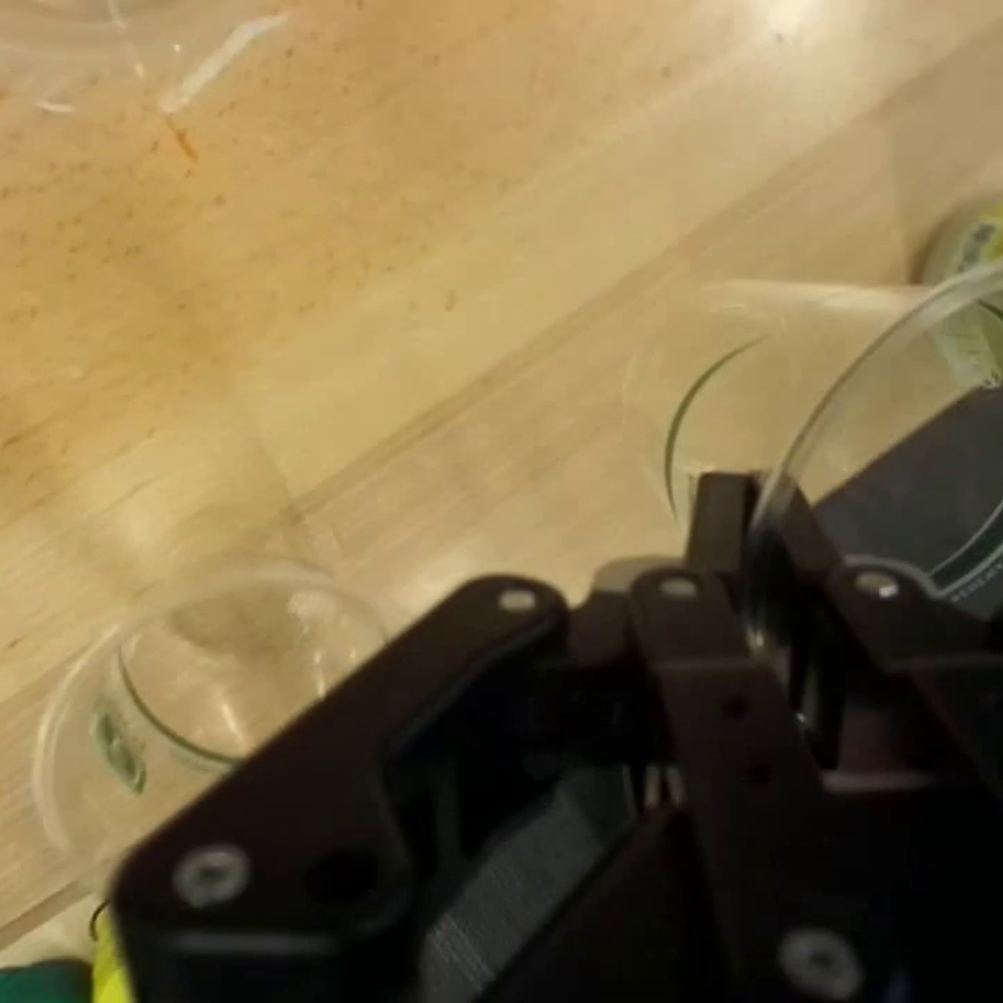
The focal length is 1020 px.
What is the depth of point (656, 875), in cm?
8.4
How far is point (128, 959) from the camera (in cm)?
7.4
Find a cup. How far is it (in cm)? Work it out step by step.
Position in the image: (227, 652)
Edge pixels: (39, 818), (318, 574)
Apparent size = sqrt((318 - 39)**2 + (818 - 574)**2) = 371 px
Real size ~ 11.8 cm
Distance from the camera = focal length * real size / apparent size = 1020 * 11.8 / 371 = 32.4 cm
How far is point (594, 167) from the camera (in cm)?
32.6
